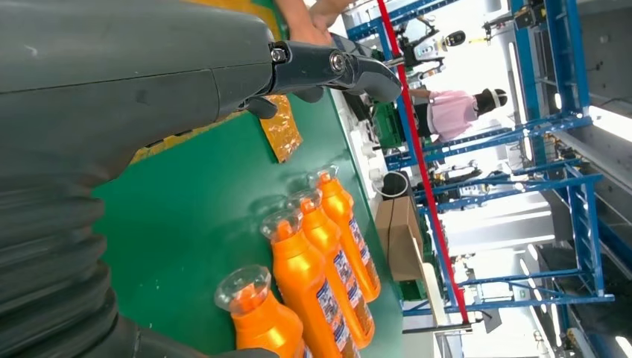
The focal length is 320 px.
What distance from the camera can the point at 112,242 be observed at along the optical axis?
235mm

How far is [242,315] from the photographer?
30.4 cm
